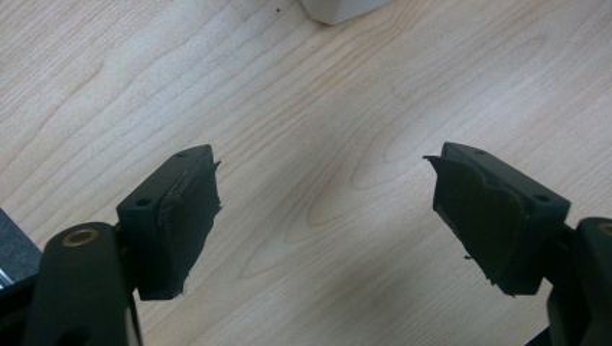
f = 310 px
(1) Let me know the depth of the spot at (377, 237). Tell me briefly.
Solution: Close to 17.1 centimetres.
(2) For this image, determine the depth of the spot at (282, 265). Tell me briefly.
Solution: The depth is 17.0 centimetres.
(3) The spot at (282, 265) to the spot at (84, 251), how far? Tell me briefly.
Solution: Around 11.5 centimetres.
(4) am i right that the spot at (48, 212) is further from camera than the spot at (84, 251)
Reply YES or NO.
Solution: YES
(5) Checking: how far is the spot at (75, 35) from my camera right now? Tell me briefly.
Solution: Depth: 15.7 centimetres.
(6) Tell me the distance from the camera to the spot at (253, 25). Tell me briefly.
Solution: It's about 16.0 centimetres away.
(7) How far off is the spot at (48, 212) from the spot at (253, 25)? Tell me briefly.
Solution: Straight line: 14.5 centimetres.
